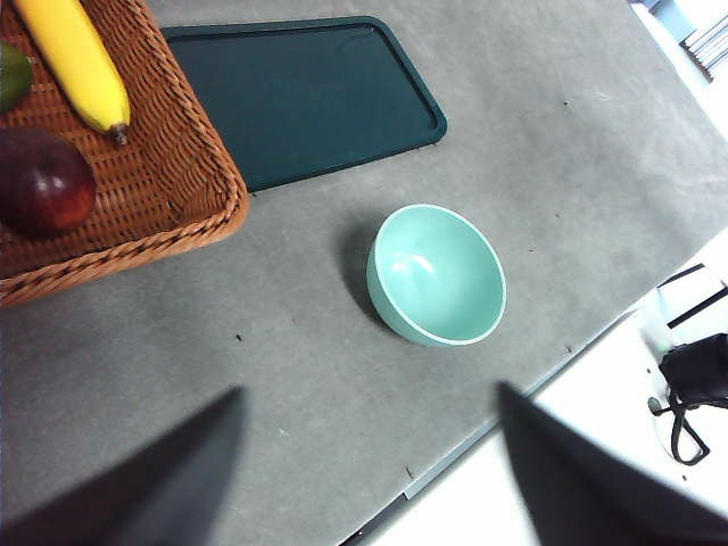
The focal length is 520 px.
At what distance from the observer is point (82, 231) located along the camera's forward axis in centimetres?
34.1

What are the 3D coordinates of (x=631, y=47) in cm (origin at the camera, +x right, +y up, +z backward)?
(43.0, 37.6, -86.0)

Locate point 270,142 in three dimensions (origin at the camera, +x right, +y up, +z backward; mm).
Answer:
(-88, 113, -444)

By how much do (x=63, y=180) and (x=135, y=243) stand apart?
52 millimetres

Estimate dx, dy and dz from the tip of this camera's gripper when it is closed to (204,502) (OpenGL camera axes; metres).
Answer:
(-0.033, -0.014, 0.025)

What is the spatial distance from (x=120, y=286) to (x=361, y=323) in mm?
178

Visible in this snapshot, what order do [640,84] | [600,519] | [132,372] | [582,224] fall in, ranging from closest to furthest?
[600,519], [132,372], [582,224], [640,84]

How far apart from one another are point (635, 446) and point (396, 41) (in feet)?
1.593

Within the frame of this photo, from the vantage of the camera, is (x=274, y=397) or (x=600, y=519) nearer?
(x=600, y=519)

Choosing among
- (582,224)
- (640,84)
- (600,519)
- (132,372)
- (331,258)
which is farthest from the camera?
(640,84)

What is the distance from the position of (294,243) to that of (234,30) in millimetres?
215

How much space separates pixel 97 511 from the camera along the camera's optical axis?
2.88 inches

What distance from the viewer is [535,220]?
1.864ft

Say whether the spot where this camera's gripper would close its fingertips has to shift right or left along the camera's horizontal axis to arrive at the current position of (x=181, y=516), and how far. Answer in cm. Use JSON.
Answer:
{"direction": "left", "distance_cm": 3.4}

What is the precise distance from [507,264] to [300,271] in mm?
224

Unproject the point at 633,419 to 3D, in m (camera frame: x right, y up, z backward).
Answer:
(0.254, -0.142, -0.508)

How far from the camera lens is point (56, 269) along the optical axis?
0.276m

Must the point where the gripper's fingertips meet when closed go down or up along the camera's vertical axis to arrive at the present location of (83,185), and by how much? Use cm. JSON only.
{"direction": "up", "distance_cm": 8.1}

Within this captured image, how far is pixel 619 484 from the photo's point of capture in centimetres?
7.8

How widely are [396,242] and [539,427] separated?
0.358 metres

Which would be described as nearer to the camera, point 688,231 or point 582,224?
point 582,224

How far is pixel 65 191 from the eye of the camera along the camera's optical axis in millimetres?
293

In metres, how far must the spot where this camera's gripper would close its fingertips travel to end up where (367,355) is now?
0.288

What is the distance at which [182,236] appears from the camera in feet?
1.031

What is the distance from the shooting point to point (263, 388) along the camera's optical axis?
0.361 metres

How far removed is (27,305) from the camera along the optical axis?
0.317m

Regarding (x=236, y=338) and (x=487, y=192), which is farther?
(x=487, y=192)
